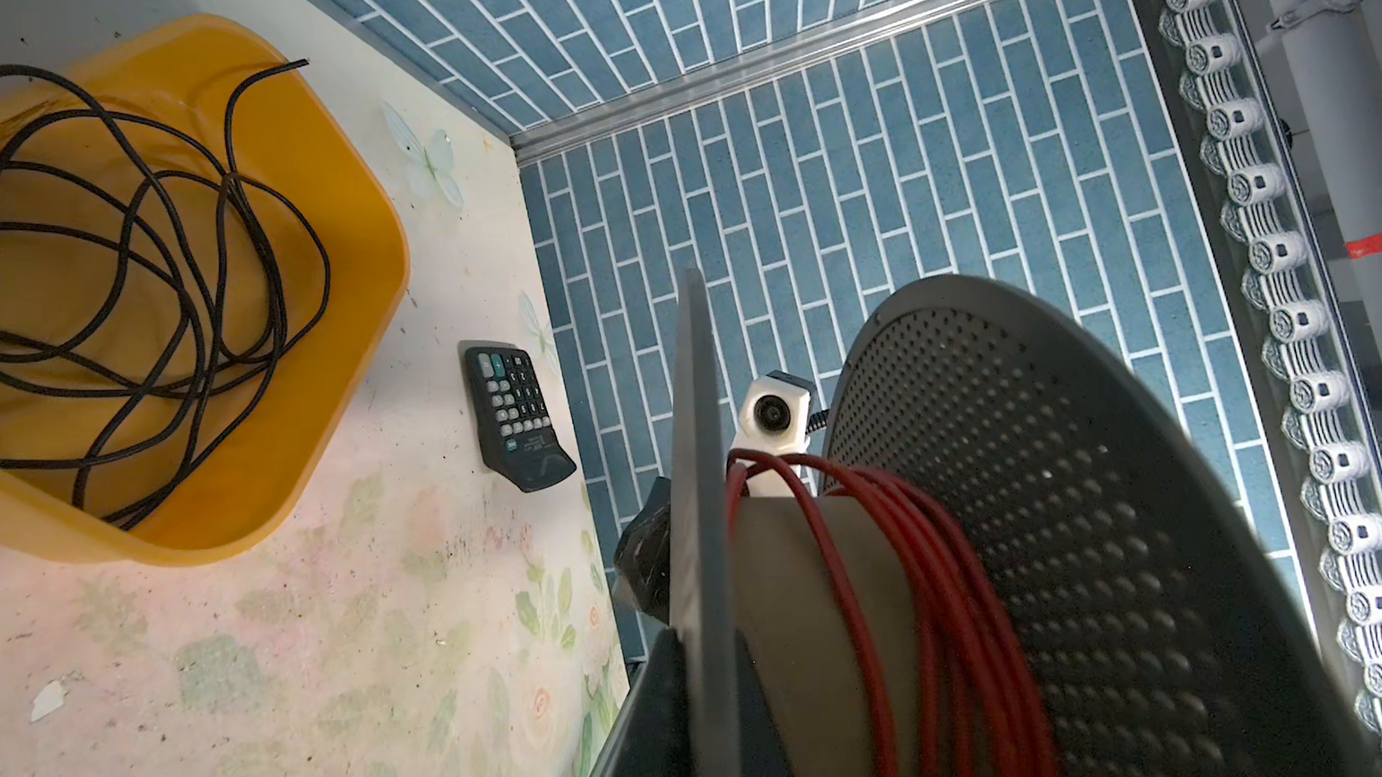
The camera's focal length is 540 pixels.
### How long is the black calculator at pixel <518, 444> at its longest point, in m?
0.145 m.

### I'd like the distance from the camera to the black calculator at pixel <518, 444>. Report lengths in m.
0.540 m.

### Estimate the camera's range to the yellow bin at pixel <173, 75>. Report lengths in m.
0.285 m.

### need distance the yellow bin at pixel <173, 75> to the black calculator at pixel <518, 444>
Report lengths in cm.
35.6 cm.

